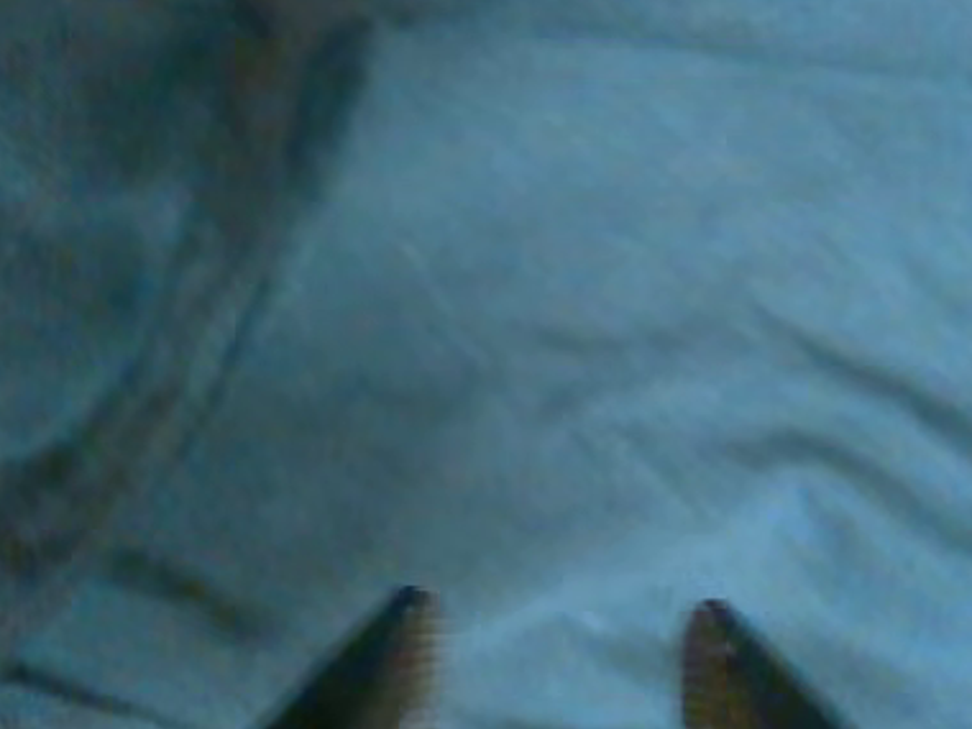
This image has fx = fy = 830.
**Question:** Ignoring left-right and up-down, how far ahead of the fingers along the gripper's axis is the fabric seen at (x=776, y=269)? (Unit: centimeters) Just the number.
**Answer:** 9.4

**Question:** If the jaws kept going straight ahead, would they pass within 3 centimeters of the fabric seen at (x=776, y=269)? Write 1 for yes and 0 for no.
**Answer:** 0

